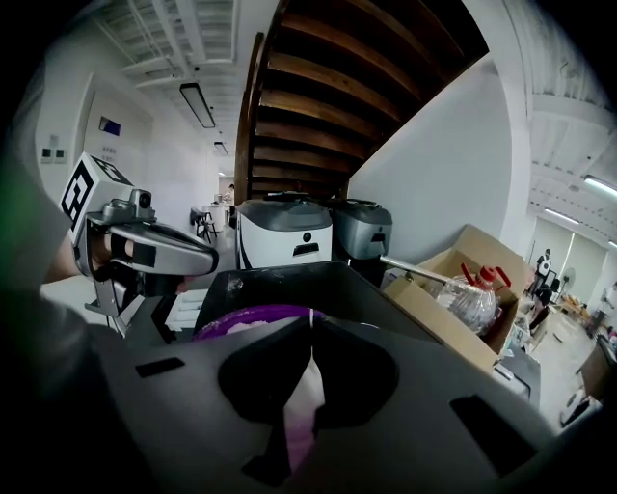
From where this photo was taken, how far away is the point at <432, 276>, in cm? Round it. 56 cm
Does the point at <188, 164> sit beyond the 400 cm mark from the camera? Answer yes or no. no
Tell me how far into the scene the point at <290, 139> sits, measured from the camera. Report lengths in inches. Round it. 44 in
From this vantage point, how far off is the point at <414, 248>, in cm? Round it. 117 cm
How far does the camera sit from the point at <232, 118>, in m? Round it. 2.09 m
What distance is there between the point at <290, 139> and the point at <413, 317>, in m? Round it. 1.47 m
